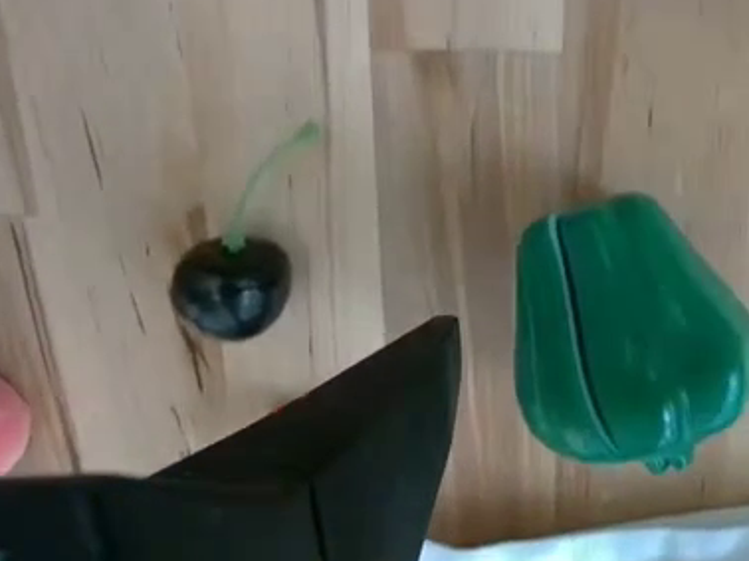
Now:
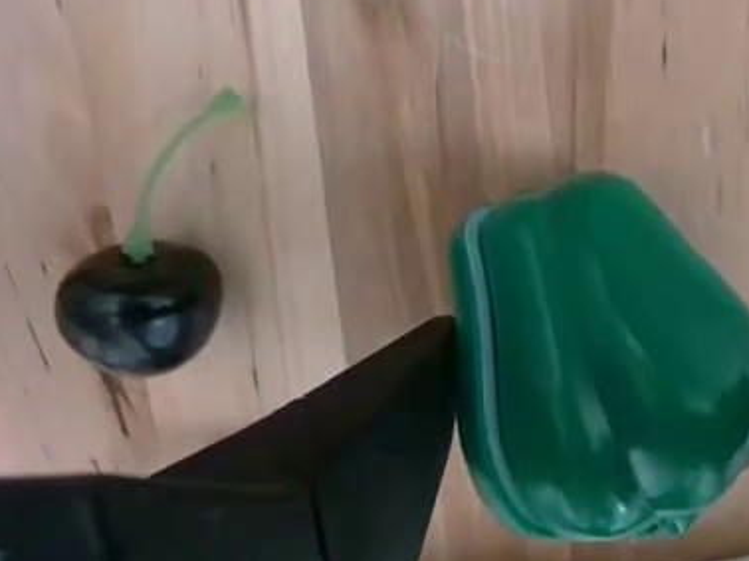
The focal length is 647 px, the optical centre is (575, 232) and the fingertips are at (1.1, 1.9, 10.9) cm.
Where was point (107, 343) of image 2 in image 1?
[206, 313]
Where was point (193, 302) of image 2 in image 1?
[272, 285]
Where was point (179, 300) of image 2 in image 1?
[262, 283]
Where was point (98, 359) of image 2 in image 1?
[197, 325]
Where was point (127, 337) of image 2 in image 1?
[223, 310]
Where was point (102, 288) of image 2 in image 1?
[207, 271]
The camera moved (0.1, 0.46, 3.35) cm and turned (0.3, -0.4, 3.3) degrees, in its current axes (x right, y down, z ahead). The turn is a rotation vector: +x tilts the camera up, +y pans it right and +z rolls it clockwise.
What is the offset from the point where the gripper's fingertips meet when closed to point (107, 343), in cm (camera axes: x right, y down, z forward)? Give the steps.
Same point in image 1: (206, 313)
Lens distortion: small
Without the rotation = (206, 313) rotated by (-0.3, 0.4, -3.3) degrees = (217, 337)
Parallax in x = 217 - 107 = 110 px
Pixels from centre = 217 - 575 = -358 px
Depth = (focal length · move right - pixels from centre · move ahead) / parallax = (647 · 0.1 - (-358) · 3.35) / 110 = (64.7 - (-1199.3)) / 110 = 1264 / 110 = 11.5 cm
Right of the camera = (x - centre x) · depth / focal length = (107 - 575) · 11.5 / 647 = -8.3 cm
Down from the camera = (y - centre y) · depth / focal length = (343 - 232) · 11.5 / 647 = 2.0 cm
Offset = (right, down, depth) - fingertips = (-8.3, 2.0, 11.5) - (1.1, 1.9, 10.9) = (-9.4, 0.1, 0.6) cm
Between the fingers? no
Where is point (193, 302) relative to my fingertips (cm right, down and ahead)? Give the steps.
Same point in image 1: (272, 285)
Lens distortion: small
Without the rotation = (272, 285) rotated by (-0.3, 0.4, -3.3) degrees = (281, 305)
Parallax in x = 281 - 193 = 88 px
Pixels from centre = 281 - 575 = -294 px
Depth = (focal length · move right - pixels from centre · move ahead) / parallax = (647 · 0.1 - (-294) · 3.35) / 88 = (64.7 - (-984.9)) / 88 = 1049.6 / 88 = 11.9 cm
Right of the camera = (x - centre x) · depth / focal length = (193 - 575) · 11.9 / 647 = -7.0 cm
Down from the camera = (y - centre y) · depth / focal length = (302 - 232) · 11.9 / 647 = 1.3 cm
Offset = (right, down, depth) - fingertips = (-7.0, 1.3, 11.9) - (1.1, 1.9, 10.9) = (-8.1, -0.6, 1.0) cm
Between the fingers? no
